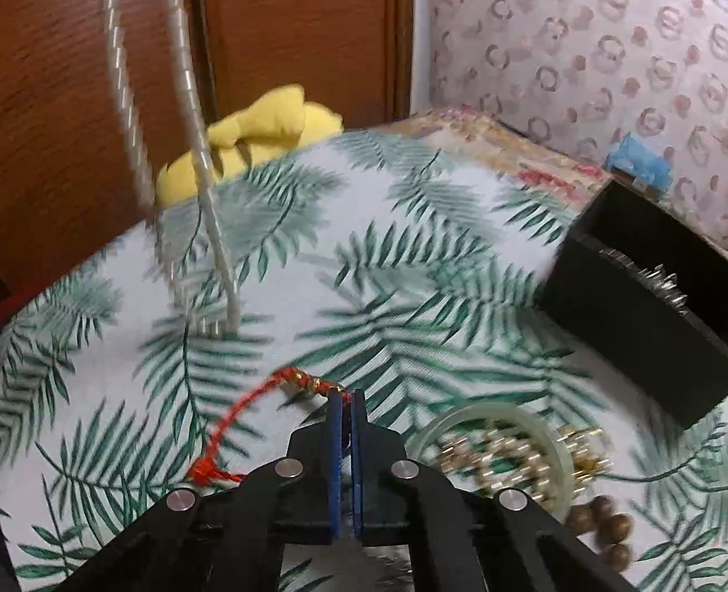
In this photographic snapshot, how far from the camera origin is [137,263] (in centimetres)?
21.7

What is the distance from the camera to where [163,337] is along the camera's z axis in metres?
0.171

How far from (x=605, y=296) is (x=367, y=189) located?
199 mm

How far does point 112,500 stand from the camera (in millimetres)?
104

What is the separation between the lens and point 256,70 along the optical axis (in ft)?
2.465

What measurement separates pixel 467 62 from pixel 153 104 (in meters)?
1.851

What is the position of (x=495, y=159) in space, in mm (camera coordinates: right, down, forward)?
(443, -460, 1039)

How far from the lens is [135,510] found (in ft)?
0.339

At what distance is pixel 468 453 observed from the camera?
12.6cm

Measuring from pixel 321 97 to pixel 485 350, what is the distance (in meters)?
1.059

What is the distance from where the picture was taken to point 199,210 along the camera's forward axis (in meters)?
0.263

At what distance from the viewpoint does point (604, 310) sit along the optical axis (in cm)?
14.6

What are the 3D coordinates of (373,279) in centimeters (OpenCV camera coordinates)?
(0.6, -1.0, 20.1)

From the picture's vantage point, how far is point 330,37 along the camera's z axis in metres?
0.852

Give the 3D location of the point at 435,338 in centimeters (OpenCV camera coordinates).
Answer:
(3.6, 2.1, 17.2)

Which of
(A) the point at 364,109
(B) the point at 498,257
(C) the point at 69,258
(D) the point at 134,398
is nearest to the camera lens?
(D) the point at 134,398

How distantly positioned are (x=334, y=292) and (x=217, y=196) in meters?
0.164

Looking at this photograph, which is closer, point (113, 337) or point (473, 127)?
point (113, 337)

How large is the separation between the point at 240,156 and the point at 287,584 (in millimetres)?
628

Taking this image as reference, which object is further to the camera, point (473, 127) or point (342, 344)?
point (473, 127)

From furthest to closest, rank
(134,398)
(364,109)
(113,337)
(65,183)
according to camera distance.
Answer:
(364,109), (65,183), (113,337), (134,398)

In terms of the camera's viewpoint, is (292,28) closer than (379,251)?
No

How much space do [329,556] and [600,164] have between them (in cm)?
214.0
